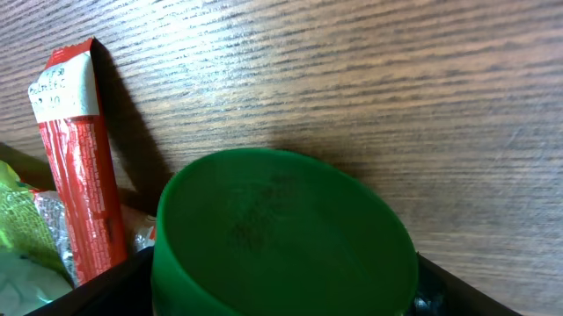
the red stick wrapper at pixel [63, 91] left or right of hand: left
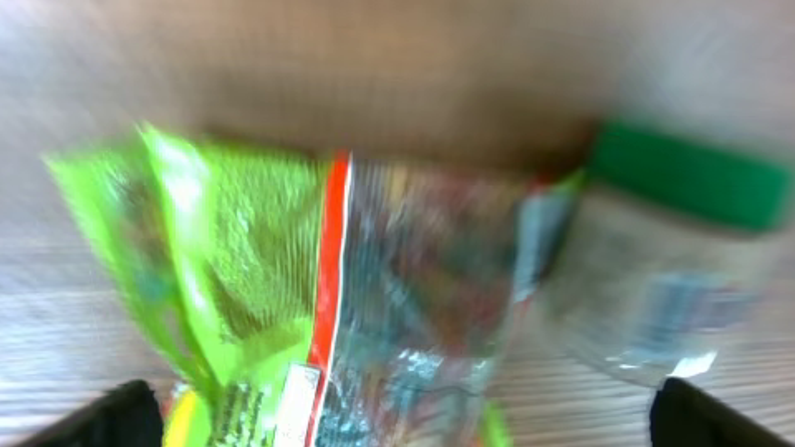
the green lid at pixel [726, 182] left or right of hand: right
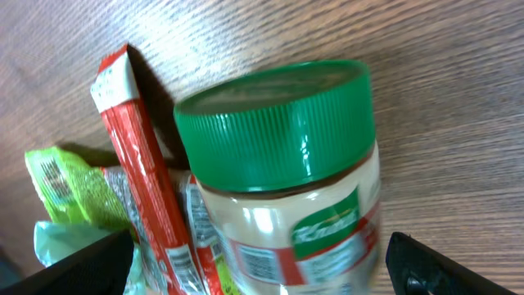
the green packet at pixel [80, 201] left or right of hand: left
